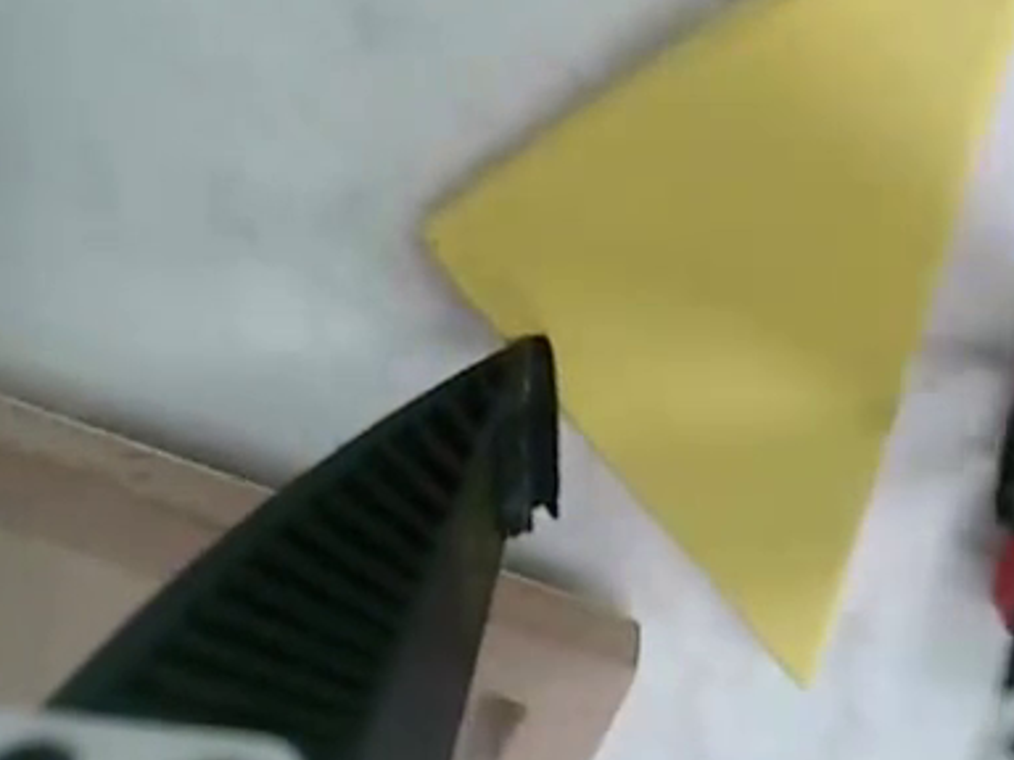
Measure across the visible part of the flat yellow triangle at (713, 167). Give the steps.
Real span ≈ 4.4 cm
Opposite edges: (556, 118), (949, 242)
Apparent span = sqrt((949 - 556)^2 + (242 - 118)^2) = 412 px
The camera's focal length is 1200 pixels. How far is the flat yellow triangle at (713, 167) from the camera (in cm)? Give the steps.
Depth = focal length * real span / apparent span = 1200 * 4.4 / 412 = 12.8 cm
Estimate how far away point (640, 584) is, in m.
0.158
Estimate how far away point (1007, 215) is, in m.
0.136
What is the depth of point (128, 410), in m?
0.150
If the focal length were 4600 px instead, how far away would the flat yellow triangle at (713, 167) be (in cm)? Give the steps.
Depth = focal length * real span / apparent span = 4600 * 4.4 / 412 = 49.1 cm
